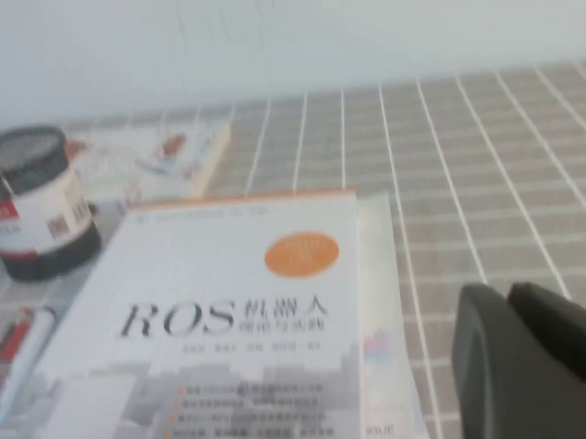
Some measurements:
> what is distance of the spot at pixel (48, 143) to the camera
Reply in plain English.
Its depth is about 456 millimeters.
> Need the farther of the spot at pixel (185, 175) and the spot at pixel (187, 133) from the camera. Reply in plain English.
Looks like the spot at pixel (187, 133).
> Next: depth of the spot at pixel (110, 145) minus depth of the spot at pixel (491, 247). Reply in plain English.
Roughly 248 millimeters farther from the camera.
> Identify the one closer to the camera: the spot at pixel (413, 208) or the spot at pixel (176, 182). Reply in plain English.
The spot at pixel (413, 208) is closer to the camera.
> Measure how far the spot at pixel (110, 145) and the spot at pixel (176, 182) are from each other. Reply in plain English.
Straight line: 155 millimeters.
